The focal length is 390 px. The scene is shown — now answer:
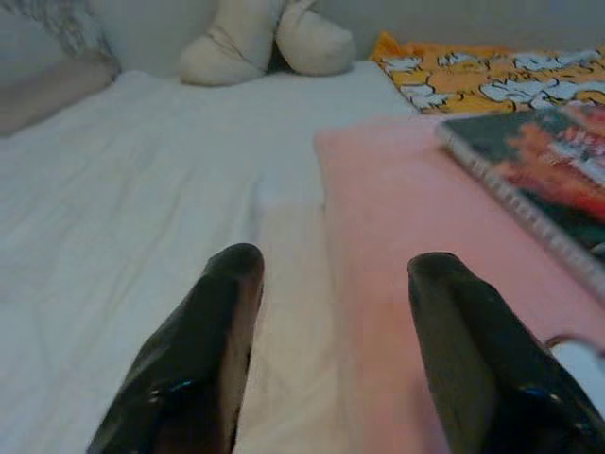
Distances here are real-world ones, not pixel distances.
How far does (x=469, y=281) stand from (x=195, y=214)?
0.431 meters

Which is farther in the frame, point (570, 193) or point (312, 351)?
point (312, 351)

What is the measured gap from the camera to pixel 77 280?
1.253ft

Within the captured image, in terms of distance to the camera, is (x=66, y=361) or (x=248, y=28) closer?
(x=66, y=361)

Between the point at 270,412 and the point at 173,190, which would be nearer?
the point at 270,412

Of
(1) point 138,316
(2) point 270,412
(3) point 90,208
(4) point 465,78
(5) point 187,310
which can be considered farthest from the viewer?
(4) point 465,78

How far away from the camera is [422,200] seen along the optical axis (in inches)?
9.09

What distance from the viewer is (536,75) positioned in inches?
34.08

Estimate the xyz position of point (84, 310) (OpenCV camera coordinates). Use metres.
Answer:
(-0.199, 0.075, 0.347)

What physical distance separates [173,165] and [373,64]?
71.0cm

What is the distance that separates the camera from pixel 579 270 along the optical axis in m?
0.173

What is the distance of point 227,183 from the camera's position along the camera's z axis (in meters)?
0.540

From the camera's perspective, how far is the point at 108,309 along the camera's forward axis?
1.134 feet

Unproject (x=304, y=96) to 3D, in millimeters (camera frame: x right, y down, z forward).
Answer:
(-2, -288, 854)

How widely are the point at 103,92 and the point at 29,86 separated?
17.2 cm

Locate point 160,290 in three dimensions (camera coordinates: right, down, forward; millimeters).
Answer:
(-136, 59, 362)

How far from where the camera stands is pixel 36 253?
0.426 m

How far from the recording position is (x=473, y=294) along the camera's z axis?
0.076 metres

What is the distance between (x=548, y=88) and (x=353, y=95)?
0.393 meters

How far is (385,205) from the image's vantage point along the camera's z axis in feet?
0.784

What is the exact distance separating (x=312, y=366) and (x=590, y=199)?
20.1 centimetres

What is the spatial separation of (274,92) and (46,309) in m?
0.690

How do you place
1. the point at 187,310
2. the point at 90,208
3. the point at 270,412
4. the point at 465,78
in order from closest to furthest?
the point at 187,310
the point at 270,412
the point at 90,208
the point at 465,78
